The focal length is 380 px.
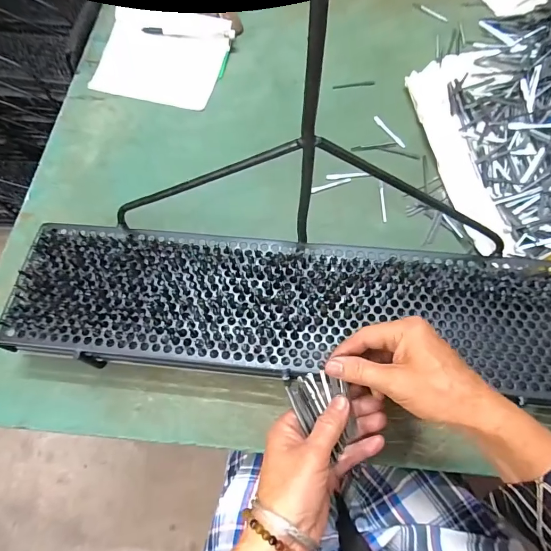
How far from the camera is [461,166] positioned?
20.60 inches

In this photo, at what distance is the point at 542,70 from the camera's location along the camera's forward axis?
569 millimetres

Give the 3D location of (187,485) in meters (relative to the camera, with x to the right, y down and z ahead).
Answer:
(-0.226, 0.539, 0.975)

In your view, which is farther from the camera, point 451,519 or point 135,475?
point 135,475

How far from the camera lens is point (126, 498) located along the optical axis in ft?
3.10

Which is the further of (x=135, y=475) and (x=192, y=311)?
(x=135, y=475)

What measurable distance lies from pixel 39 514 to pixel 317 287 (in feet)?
3.28

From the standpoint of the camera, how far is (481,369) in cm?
36.3

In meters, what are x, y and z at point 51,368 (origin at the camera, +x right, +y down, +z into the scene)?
(-0.259, 0.108, 0.440)

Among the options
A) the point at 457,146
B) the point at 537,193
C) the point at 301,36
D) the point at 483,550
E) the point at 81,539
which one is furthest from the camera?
the point at 81,539

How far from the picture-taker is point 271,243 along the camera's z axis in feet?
1.39

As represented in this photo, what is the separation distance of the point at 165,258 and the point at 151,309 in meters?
0.06

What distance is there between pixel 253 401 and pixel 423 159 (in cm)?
40.7

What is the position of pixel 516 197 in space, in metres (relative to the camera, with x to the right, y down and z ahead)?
(0.316, -0.103, 0.497)

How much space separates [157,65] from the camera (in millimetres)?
624

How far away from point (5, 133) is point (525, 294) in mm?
1300

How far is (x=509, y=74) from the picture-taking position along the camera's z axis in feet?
1.92

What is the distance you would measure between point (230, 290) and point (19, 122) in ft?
3.39

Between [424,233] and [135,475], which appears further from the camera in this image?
[135,475]

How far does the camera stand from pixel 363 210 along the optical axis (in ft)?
1.75

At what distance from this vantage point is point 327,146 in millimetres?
283

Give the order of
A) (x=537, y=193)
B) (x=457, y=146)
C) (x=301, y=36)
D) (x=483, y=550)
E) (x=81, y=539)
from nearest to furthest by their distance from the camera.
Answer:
(x=483, y=550) → (x=537, y=193) → (x=457, y=146) → (x=301, y=36) → (x=81, y=539)

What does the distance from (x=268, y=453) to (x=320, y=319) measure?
138mm
